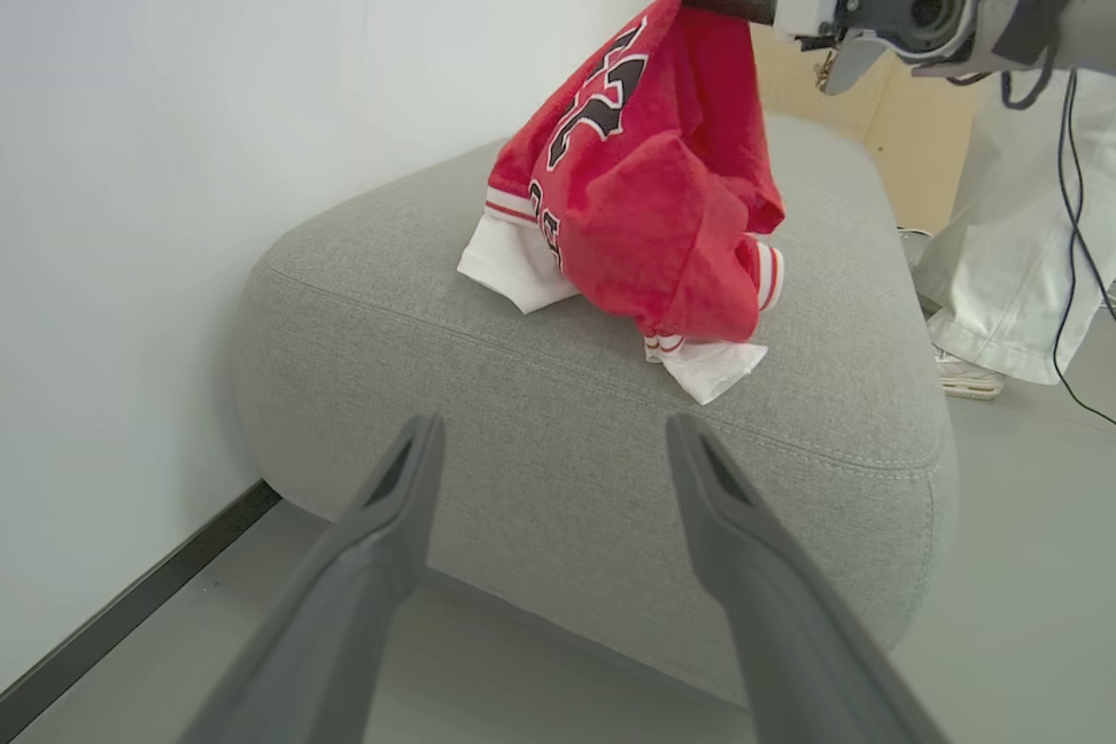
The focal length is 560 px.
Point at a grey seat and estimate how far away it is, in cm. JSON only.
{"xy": [380, 340], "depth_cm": 38.4}
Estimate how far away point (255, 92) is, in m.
0.44
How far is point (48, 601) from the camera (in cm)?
42.2
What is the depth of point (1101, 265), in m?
0.84
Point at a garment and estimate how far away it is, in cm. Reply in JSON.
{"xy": [993, 277], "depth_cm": 89.5}
